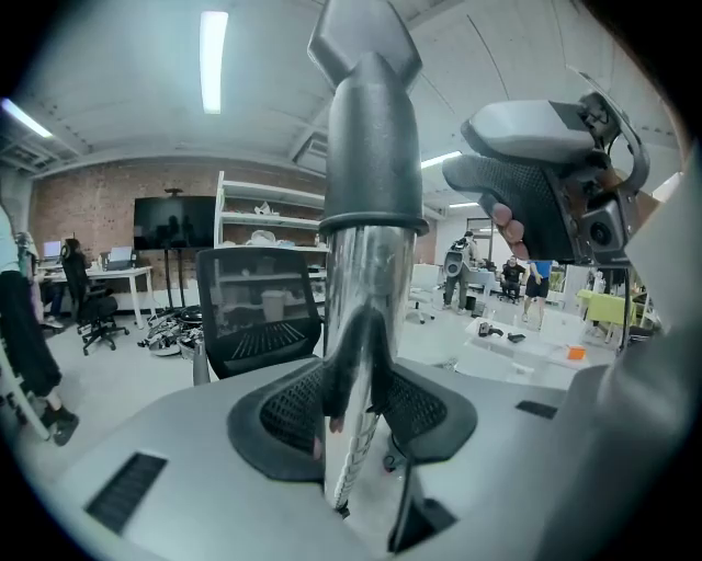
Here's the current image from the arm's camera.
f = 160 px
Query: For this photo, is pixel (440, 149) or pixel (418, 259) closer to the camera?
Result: Closer: pixel (440, 149)
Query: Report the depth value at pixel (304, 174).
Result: Estimated at 3.06 m.
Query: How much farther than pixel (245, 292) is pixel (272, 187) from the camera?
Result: Close to 1.56 m.
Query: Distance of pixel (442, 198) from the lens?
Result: Roughly 4.92 m from the viewpoint.
